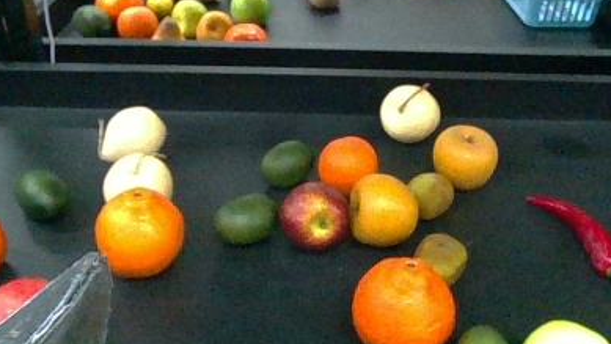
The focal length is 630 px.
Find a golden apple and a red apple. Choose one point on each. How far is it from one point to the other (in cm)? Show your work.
Golden apple: pixel (465, 157), depth: about 80.5 cm
Red apple: pixel (314, 215), depth: about 69.4 cm
Offset in the image plane: about 20.4 cm
Depth offset = 80.5 - 69.4 = 11.1 cm
Distance = sqrt(offset in the image plane^2 + depth offset^2) = sqrt(20.4^2 + 11.1^2) = 23.2 cm
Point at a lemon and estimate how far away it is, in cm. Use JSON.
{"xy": [385, 209], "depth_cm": 70.1}
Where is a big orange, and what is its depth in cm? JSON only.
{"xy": [404, 308], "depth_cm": 56.2}
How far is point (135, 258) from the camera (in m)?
0.649
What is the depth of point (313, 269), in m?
0.694
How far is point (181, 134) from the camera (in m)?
0.932
